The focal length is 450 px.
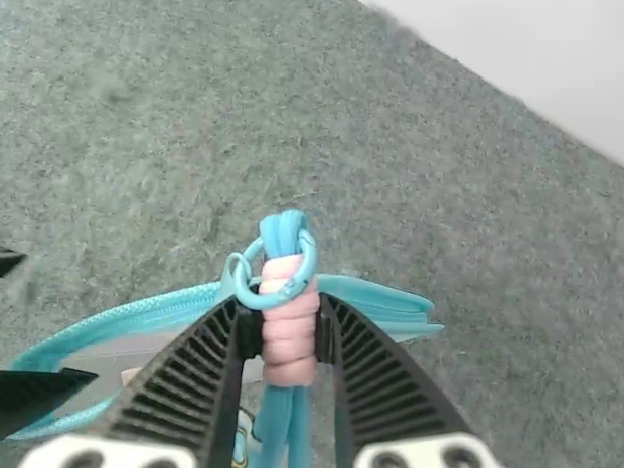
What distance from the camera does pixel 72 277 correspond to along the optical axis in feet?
1.124

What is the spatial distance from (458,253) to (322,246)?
0.391ft

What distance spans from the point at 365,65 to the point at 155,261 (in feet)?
0.878

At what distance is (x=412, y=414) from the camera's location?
87 millimetres

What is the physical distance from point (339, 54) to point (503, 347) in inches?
12.03

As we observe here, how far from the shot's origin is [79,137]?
37.9 cm

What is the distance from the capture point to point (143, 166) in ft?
1.240

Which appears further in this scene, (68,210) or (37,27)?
(37,27)

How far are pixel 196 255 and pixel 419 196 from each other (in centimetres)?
19.8

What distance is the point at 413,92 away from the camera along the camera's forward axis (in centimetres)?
43.9

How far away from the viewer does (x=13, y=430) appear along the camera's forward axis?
15.4cm

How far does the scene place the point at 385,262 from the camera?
38.0cm

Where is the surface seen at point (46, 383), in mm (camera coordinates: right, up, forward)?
(-100, -57, 174)

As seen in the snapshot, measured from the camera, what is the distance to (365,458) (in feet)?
0.250

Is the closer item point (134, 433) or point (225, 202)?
point (134, 433)

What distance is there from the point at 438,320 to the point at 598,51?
269 millimetres

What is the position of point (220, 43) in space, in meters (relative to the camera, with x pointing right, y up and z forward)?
(-0.085, 0.178, 0.428)

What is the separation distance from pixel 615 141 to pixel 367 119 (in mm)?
243

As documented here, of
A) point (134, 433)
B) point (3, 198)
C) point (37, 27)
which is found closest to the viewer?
point (134, 433)

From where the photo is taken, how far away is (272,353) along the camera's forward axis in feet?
0.416

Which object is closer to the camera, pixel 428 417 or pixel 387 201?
pixel 428 417

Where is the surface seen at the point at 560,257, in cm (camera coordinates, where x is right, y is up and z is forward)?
(22.2, -2.1, 40.3)

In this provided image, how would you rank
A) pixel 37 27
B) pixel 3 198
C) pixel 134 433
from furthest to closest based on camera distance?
1. pixel 37 27
2. pixel 3 198
3. pixel 134 433
